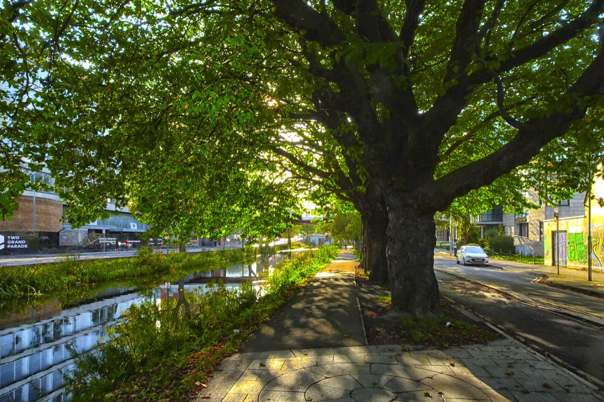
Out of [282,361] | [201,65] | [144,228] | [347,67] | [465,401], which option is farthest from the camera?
[144,228]

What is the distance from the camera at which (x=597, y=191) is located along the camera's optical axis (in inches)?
945

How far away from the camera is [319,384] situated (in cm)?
470

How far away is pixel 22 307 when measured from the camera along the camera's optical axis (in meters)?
13.7

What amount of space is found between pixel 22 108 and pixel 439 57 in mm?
10342

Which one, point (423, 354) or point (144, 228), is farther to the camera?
point (144, 228)

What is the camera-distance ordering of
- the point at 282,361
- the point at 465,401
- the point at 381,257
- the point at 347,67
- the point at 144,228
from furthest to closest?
the point at 144,228
the point at 381,257
the point at 347,67
the point at 282,361
the point at 465,401

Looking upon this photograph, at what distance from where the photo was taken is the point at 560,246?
90.3 ft

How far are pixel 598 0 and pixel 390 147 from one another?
153 inches

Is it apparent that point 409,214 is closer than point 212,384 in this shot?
No

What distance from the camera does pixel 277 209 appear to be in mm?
15141

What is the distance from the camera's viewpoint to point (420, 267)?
784 cm

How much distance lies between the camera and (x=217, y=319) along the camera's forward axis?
8.77 m

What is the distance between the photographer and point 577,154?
10352 mm

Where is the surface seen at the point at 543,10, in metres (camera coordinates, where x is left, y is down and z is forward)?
(-5.50, -4.33, 8.99)

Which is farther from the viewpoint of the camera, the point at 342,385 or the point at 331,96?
the point at 331,96

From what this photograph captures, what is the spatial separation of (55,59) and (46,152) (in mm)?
2639

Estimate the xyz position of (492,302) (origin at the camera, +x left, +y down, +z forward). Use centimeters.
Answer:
(-583, 311, 1212)

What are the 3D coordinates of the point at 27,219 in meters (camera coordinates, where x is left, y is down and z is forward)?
(27.67, 1.85, 39.88)

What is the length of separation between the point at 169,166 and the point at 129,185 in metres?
1.59

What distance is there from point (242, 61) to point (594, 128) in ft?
18.8

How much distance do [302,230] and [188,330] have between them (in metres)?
53.3

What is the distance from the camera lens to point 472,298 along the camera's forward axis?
12.8 metres
